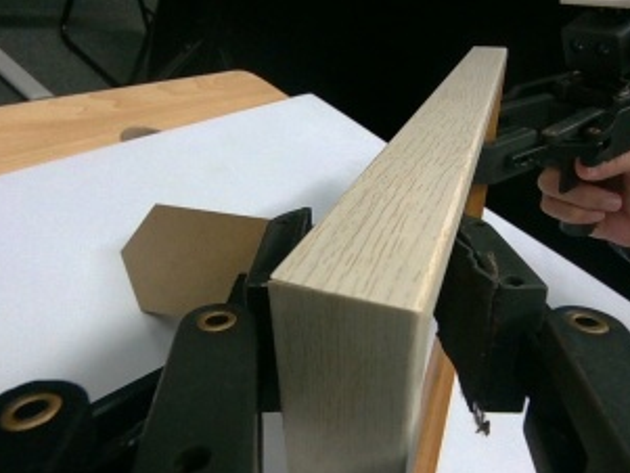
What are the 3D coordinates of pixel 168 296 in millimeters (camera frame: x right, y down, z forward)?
(-79, 32, 247)

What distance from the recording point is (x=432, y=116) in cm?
16.1

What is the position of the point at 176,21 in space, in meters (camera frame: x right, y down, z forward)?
(-0.427, -0.664, 1.406)

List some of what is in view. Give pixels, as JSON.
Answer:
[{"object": "brown back stand", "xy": [187, 258]}]

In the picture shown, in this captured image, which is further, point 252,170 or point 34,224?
point 252,170

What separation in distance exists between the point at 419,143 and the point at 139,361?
185mm

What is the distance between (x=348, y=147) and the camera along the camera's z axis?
516mm

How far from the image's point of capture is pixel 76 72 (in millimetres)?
1565

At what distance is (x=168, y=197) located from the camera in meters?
0.335

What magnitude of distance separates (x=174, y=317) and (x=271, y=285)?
21.1cm

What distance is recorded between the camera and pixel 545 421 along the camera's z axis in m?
0.069

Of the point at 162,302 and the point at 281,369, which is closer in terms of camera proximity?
the point at 281,369

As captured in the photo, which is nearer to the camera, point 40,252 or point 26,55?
point 40,252

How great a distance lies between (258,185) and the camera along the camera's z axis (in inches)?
15.39

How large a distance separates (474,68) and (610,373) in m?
0.216

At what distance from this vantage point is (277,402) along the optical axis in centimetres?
8.1

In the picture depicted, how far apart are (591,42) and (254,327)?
281 millimetres

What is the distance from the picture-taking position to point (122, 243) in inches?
11.27
